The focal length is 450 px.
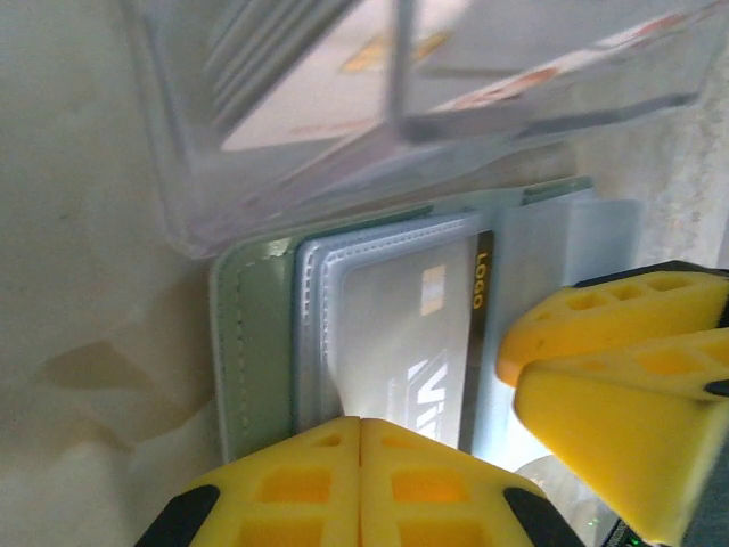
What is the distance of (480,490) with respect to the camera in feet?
0.207

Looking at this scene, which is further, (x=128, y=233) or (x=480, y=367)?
(x=480, y=367)

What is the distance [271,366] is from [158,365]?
1.9 cm

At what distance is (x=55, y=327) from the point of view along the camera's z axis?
0.061m

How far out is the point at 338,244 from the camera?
0.081 m

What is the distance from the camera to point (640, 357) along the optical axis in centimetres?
9.8

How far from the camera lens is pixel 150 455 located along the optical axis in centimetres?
7.5

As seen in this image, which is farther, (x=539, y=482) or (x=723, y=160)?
(x=723, y=160)

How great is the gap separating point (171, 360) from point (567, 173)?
0.503ft

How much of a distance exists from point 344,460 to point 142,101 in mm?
62

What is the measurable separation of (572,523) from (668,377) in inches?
9.80

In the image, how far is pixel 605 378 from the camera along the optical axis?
0.092m

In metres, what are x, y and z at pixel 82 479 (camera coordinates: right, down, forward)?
(-0.042, 0.031, 0.068)

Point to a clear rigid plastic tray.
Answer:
(206, 171)

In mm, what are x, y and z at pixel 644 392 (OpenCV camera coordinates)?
(55, 22, 85)

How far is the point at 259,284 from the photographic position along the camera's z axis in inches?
2.96

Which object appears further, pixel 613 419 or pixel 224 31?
pixel 613 419

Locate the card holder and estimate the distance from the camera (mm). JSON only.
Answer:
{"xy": [256, 343], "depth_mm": 77}

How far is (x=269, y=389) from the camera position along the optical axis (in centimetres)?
8.0
